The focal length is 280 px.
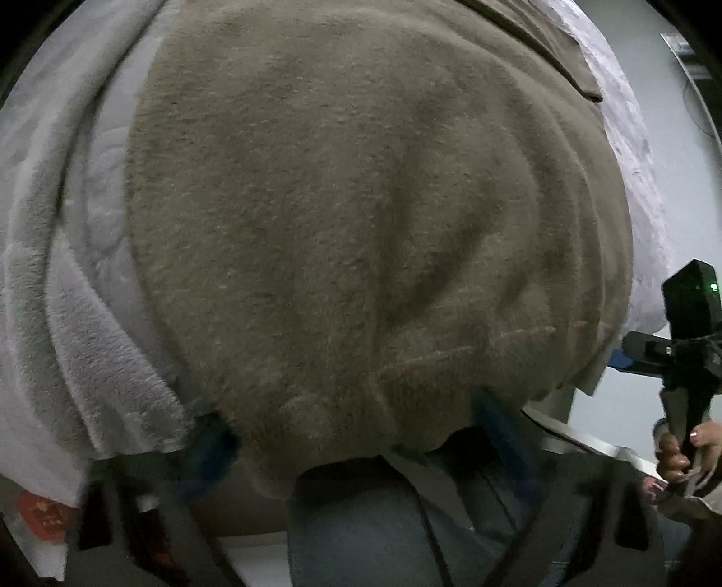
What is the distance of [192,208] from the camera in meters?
0.071

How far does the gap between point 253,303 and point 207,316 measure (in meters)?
0.015

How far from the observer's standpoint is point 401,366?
0.099 m

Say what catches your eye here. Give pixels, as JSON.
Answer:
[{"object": "brown sweater", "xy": [361, 226]}]

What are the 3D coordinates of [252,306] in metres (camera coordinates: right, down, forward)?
(-0.032, 0.000, 0.080)

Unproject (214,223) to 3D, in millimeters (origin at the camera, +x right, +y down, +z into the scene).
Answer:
(-44, -25, 74)

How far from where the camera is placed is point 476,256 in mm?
104

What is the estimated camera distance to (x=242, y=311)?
0.257ft

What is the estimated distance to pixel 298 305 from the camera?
8.5 centimetres

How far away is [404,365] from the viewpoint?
9.9cm

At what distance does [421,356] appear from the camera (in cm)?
10.0

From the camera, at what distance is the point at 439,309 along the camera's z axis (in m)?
0.101
